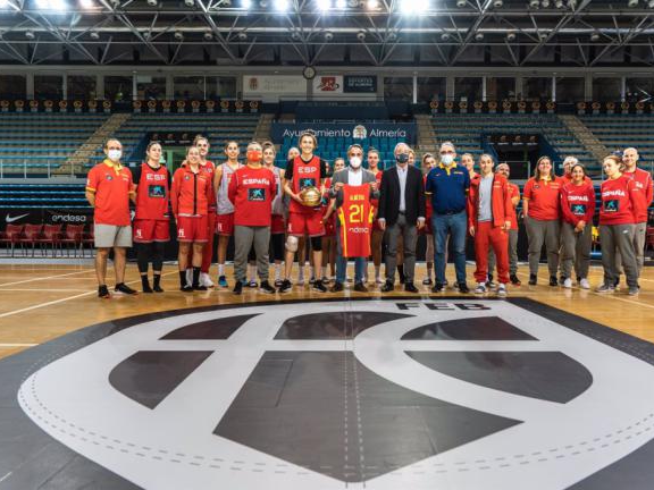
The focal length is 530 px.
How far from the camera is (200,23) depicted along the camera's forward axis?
19.7 m

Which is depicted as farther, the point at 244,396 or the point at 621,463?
the point at 244,396

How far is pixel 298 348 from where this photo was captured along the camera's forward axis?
10.3 ft

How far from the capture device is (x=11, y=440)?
184 cm

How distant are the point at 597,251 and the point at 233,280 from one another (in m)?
9.63

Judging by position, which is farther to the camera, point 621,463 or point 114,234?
point 114,234

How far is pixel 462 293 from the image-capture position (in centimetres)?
573

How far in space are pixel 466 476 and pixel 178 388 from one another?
4.53ft

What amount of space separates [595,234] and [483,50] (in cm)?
1470

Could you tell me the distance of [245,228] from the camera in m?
5.59

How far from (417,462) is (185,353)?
1.78 m

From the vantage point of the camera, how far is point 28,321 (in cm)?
416

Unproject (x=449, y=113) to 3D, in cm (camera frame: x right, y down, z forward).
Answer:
(532, -571, 2276)

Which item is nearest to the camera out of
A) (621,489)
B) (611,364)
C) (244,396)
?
(621,489)

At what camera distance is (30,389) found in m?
2.41

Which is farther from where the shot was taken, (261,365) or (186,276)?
(186,276)

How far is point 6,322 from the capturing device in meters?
4.13

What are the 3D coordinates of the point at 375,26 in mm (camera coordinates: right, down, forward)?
(1734, -7838, 18828)

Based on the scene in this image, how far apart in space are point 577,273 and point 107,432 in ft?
20.8

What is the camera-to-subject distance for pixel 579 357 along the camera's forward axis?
2897mm

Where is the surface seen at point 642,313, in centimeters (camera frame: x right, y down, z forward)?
(273, 60, 448)

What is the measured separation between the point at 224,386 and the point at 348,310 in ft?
7.09

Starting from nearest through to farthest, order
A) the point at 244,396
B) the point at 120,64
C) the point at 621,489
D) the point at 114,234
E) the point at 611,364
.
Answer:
the point at 621,489 → the point at 244,396 → the point at 611,364 → the point at 114,234 → the point at 120,64
